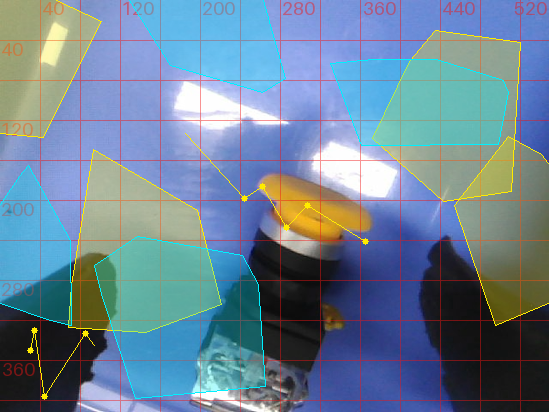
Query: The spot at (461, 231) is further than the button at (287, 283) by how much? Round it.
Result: 1 in
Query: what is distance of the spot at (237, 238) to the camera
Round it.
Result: 6 in
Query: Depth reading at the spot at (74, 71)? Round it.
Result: 6 in
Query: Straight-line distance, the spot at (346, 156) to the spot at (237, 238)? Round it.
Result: 2 in
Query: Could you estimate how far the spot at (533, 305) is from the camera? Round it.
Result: 3 in
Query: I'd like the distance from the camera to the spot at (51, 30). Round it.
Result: 6 in
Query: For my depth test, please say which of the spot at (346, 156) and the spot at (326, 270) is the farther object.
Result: the spot at (346, 156)
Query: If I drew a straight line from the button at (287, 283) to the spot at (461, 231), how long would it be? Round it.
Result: 3 in
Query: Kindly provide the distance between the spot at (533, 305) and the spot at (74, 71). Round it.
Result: 6 in
